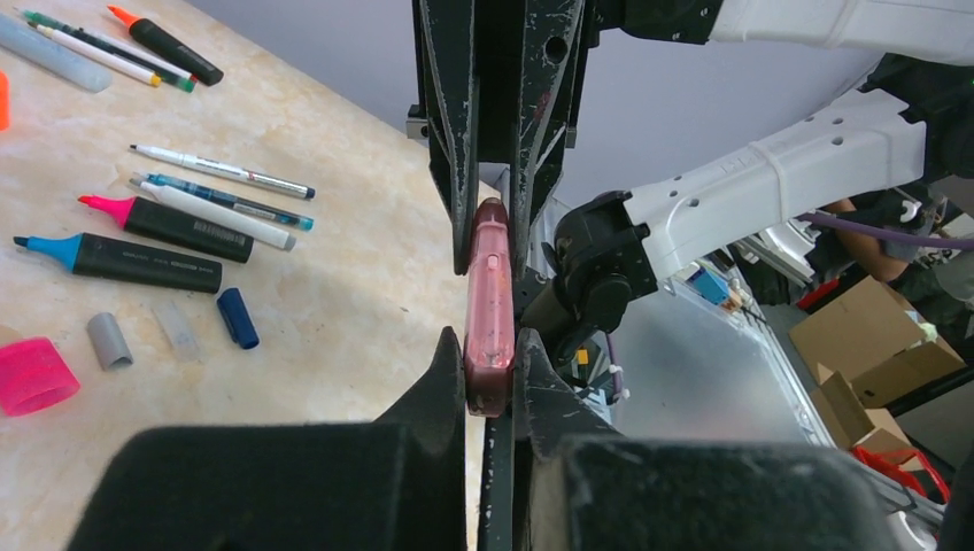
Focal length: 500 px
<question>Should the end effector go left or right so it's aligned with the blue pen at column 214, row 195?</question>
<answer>Left.</answer>
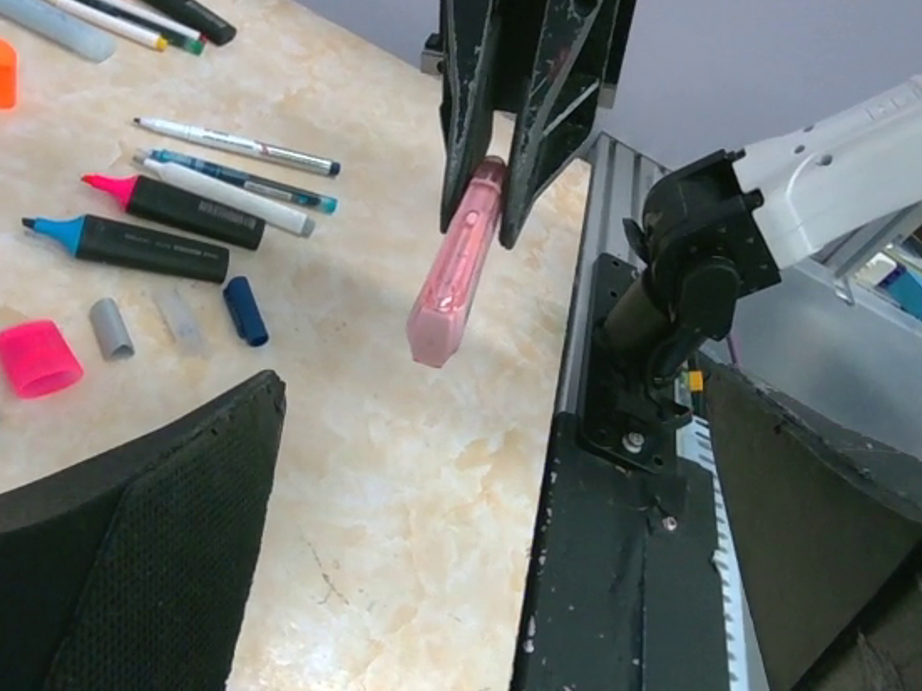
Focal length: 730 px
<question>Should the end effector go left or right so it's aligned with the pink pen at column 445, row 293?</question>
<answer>Left.</answer>
